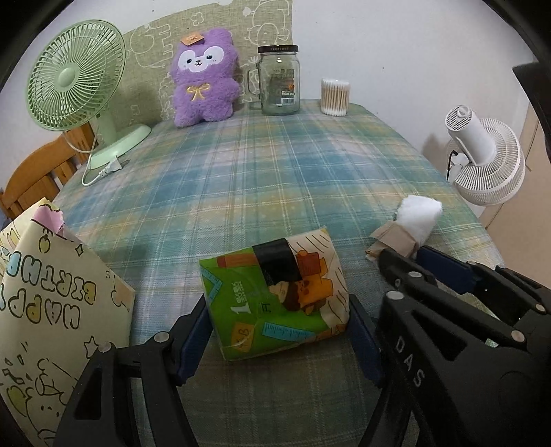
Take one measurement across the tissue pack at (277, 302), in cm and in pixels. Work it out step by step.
True size ~ 5.4 cm
Edge pixels: (262, 243), (290, 348)
Apparent size = sqrt((290 - 262)**2 + (348 - 243)**2) = 109 px
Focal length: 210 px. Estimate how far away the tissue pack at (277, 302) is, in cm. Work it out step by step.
Depth = focal length * true size / apparent size = 210 * 5.4 / 109 = 10.4 cm
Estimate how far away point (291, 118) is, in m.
0.330
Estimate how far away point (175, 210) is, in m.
0.185
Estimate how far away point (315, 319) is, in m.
0.098
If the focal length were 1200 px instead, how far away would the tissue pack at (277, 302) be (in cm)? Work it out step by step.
Depth = focal length * true size / apparent size = 1200 * 5.4 / 109 = 59.4 cm
